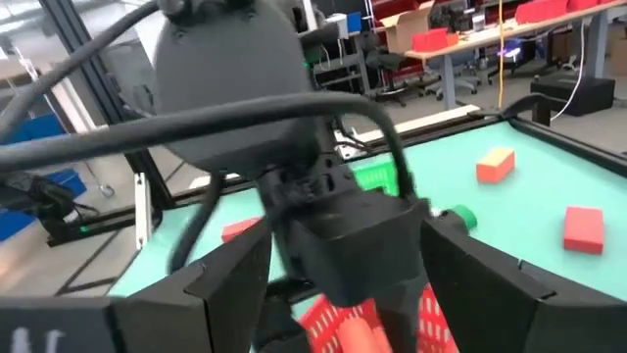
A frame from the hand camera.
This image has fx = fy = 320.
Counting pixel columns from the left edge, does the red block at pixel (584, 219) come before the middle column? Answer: no
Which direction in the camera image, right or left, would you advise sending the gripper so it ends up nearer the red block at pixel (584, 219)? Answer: right
